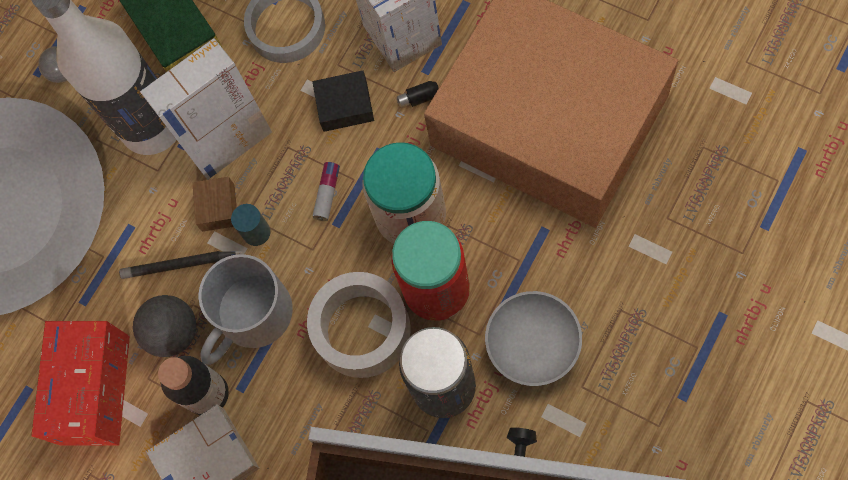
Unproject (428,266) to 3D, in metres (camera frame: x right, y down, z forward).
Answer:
(0.004, 0.026, 1.095)

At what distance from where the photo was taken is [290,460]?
118.9 centimetres

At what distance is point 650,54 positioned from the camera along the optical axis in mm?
1192

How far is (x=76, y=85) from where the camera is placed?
113.9cm

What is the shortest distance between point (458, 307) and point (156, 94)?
0.38 meters

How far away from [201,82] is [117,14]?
30.6 cm

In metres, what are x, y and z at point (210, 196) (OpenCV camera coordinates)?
(-0.238, -0.049, 1.259)

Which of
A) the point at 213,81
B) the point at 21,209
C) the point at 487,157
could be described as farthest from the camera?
the point at 21,209

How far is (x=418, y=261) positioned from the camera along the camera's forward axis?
109.7 centimetres

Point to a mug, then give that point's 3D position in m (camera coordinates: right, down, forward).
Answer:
[242, 305], at (-0.200, 0.072, 1.241)

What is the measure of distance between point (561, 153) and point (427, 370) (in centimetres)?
27.6

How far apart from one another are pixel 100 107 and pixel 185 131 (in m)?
0.10

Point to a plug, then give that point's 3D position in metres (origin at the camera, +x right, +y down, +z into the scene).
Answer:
(418,94), at (-0.006, -0.165, 1.281)

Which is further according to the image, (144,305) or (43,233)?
(43,233)

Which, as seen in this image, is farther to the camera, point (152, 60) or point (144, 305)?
point (152, 60)

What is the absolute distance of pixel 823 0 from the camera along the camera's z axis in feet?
4.25

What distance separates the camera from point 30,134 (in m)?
1.32

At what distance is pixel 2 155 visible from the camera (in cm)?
132.2

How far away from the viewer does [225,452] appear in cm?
116.8
